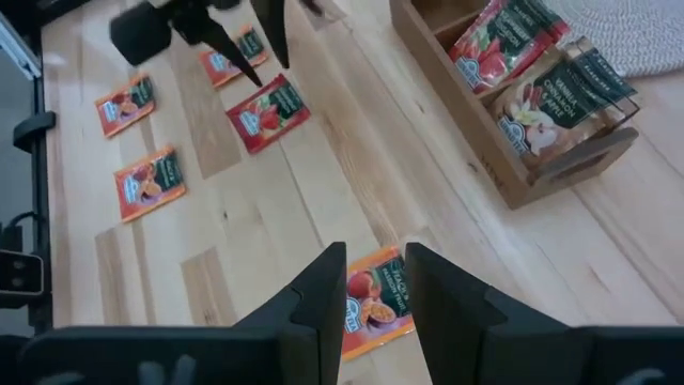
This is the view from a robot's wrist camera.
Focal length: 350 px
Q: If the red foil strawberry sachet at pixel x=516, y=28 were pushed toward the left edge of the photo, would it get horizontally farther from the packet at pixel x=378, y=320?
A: no
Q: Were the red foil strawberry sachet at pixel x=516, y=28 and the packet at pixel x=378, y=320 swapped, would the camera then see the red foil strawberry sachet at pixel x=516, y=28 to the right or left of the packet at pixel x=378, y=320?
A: left
